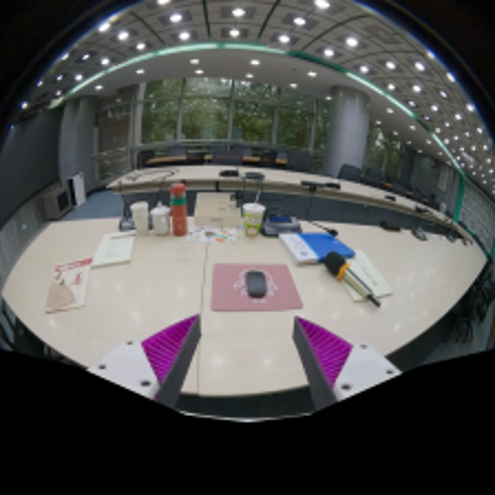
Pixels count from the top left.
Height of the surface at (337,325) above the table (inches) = 0.0
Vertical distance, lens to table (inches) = 16.0
